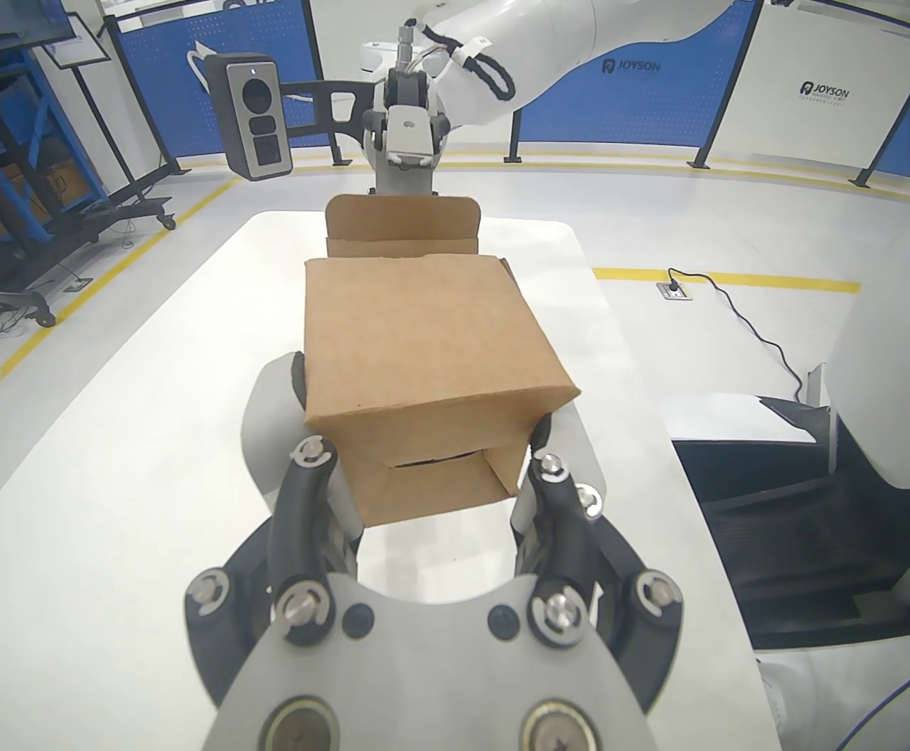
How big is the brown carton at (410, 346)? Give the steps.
Real size: about 15.9 cm
Endpoints: (331, 202), (495, 500)
Size in the image = sqrt((495 - 331)^2 + (500 - 202)^2) = 340 px
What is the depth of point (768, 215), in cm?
198.0
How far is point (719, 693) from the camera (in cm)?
17.9
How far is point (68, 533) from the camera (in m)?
0.240
